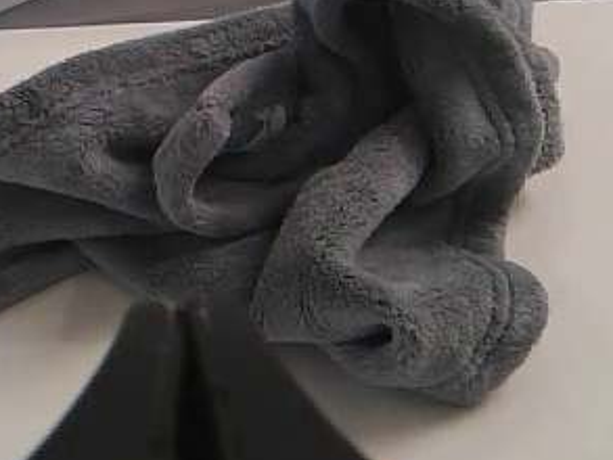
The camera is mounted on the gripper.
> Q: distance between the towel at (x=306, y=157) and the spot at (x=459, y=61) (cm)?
7.5
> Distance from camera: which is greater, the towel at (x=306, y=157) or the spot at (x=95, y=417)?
towel at (x=306, y=157)
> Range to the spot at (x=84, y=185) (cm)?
41.9
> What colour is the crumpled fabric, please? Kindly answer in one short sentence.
The crumpled fabric is dark grey.
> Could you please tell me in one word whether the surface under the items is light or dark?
Light
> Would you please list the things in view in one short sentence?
A crumpled piece of plush cloth, a pale surface and the dark gripper tips are in view.
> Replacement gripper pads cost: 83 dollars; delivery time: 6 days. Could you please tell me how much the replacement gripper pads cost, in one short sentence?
The replacement gripper pads cost 83 dollars.
